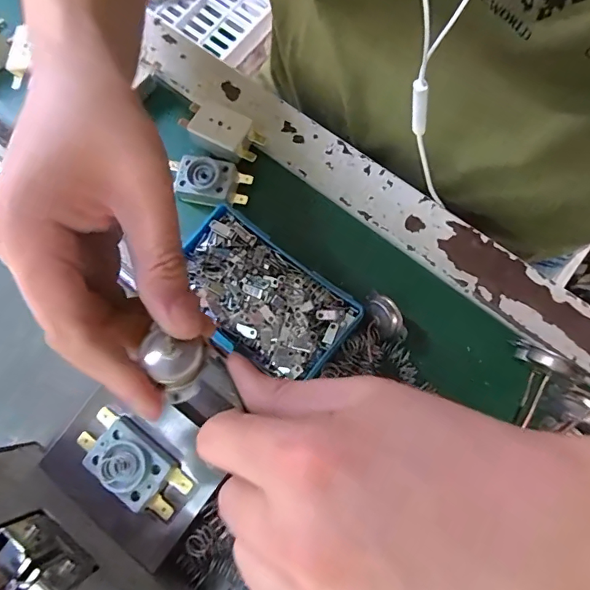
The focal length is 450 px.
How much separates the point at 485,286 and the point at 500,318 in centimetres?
2.2

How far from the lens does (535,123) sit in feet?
0.807

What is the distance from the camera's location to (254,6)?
62.1 centimetres

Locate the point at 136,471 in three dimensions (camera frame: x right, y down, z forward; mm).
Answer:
(-75, 84, 213)

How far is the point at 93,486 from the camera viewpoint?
22.5 centimetres

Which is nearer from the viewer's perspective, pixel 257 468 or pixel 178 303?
pixel 257 468

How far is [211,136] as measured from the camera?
298 millimetres

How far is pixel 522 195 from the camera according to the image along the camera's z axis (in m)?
0.293

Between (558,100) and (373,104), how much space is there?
112 mm

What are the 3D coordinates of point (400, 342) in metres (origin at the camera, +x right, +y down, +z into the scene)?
(0.064, 0.029, 0.270)

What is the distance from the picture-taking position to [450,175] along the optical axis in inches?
12.07

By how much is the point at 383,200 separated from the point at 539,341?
0.131 m

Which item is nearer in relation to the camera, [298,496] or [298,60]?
[298,496]

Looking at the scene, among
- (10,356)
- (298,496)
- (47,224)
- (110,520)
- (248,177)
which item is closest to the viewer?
(298,496)

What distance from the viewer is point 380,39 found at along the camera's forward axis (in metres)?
0.264

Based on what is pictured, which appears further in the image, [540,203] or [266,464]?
[540,203]

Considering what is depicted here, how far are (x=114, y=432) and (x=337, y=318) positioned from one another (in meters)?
0.135

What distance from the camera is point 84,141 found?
0.161m

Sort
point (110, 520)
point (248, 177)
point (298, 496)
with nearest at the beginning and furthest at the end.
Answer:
point (298, 496), point (110, 520), point (248, 177)

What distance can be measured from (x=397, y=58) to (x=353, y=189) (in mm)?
81

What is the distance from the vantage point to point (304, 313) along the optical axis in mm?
273

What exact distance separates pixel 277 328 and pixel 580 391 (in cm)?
16.6

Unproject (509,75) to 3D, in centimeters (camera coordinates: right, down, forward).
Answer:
(11.3, -11.5, 23.5)
